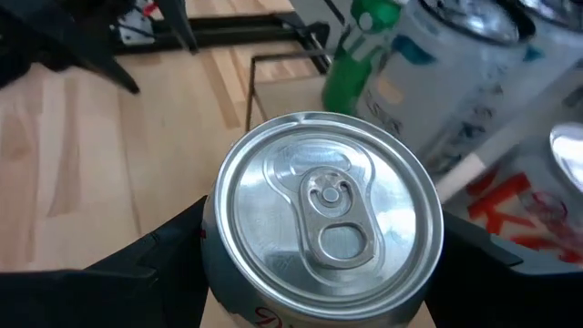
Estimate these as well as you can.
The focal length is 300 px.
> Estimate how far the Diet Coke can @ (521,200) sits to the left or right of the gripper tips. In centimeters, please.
right by 10.2
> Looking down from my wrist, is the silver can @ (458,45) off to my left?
no
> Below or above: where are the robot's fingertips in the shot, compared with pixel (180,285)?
above
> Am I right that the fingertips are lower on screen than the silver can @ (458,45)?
yes
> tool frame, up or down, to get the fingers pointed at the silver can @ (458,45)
up
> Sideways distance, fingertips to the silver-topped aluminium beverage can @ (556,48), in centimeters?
right by 12.0
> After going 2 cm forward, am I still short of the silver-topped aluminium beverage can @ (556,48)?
yes
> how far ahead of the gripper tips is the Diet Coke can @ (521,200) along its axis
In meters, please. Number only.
0.030
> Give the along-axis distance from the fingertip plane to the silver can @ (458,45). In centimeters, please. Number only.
2.9
